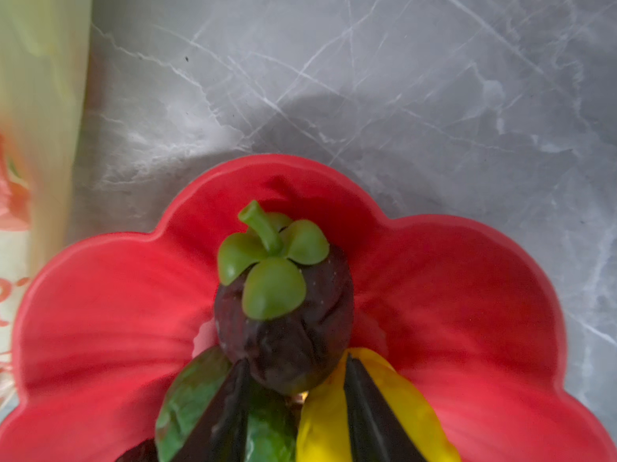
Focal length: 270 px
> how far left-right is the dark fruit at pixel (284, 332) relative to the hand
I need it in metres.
About 0.002 m left.
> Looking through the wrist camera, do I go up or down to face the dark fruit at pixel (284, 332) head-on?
Head up to aim at the dark fruit at pixel (284, 332).
